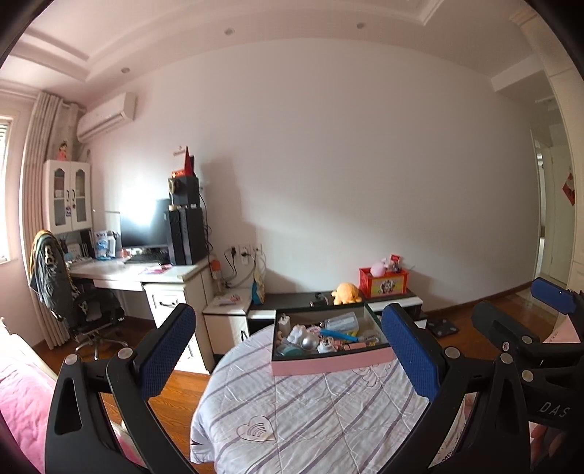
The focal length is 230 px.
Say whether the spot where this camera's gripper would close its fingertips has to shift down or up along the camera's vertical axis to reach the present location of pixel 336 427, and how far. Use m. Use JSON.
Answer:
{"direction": "down", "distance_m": 0.283}

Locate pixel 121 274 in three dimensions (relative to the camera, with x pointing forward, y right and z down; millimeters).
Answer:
(1197, -1106, 235)

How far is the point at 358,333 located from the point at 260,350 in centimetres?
27.1

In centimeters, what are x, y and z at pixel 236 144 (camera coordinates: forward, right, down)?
(155.0, -37.2, -71.6)

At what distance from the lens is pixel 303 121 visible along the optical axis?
1.51 metres

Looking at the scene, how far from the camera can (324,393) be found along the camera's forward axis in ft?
1.19

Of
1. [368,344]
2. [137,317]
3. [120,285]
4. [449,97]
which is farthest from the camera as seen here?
[137,317]

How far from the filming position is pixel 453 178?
4.943 ft

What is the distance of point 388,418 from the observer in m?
0.27

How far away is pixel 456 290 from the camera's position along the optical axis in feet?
5.36

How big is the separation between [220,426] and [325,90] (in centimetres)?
195.5

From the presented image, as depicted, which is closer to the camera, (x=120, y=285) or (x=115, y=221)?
(x=120, y=285)

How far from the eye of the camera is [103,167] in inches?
63.19

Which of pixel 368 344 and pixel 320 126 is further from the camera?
pixel 320 126

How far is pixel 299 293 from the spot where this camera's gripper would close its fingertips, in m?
1.56

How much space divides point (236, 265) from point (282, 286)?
37.9cm

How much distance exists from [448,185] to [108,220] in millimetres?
3124

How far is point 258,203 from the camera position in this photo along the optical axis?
160.2 cm

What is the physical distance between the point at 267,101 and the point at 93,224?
2.08m

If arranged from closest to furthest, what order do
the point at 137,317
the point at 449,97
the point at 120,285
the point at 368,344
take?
the point at 368,344 < the point at 120,285 < the point at 449,97 < the point at 137,317

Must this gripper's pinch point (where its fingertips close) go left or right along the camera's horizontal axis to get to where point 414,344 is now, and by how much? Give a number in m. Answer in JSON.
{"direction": "right", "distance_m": 0.053}

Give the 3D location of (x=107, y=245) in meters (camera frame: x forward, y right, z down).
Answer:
(1.648, -1.705, 0.059)

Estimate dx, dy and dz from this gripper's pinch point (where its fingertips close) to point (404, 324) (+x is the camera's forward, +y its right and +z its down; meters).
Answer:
(-0.045, 0.053, 0.003)

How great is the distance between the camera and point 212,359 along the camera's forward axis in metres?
1.34

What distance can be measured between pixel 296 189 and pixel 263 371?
131.9cm

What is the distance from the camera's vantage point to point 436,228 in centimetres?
157.1

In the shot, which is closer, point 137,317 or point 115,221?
point 115,221
